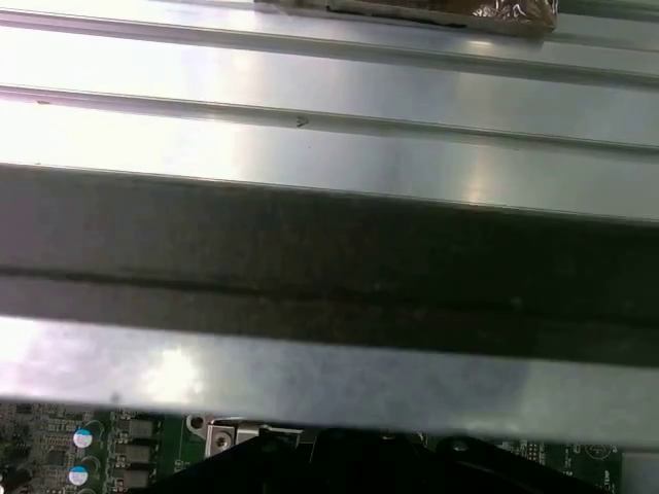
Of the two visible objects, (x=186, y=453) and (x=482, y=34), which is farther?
(x=482, y=34)

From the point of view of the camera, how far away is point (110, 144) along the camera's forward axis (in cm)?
20.7

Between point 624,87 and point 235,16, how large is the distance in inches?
8.27

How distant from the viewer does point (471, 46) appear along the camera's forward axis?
21.5 centimetres

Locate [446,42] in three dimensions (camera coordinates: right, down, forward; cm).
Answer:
(6.3, -11.1, 21.5)

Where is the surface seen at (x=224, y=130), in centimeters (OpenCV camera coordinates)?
(-5.3, -6.3, 21.1)

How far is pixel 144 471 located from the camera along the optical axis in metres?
0.171

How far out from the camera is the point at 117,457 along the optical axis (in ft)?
0.570

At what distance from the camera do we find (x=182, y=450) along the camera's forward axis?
0.574 feet

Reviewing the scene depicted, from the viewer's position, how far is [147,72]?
209 millimetres

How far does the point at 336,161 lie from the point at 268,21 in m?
0.082

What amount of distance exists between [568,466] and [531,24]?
0.709 ft

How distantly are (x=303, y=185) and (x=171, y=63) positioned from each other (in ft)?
0.306

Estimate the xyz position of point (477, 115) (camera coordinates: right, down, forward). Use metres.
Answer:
(0.079, -0.071, 0.214)

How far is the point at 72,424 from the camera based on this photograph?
174 mm

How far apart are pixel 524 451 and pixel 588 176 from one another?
14.2cm

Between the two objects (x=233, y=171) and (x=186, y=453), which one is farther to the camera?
(x=233, y=171)

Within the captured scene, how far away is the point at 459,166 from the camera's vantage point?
0.213m

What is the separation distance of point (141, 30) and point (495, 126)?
0.192 meters

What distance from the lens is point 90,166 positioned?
0.205 m
